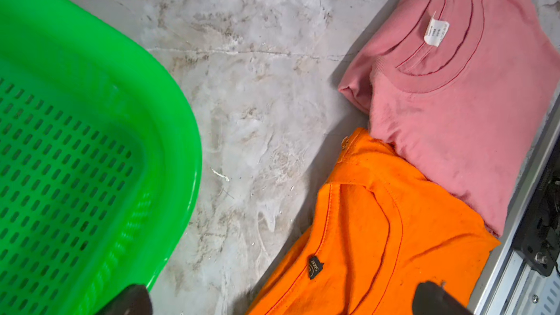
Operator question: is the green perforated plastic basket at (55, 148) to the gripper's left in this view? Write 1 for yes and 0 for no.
1
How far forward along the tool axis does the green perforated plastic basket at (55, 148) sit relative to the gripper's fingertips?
It's 4.2 inches.
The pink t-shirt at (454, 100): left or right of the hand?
Pretty sure it's right.
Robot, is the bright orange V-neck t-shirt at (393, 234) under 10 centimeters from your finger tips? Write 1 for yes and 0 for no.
0
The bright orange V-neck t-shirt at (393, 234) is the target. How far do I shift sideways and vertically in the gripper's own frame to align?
You'd move 4.2 inches right and 4.0 inches down.
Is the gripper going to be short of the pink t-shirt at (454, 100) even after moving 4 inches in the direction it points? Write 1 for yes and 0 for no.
1
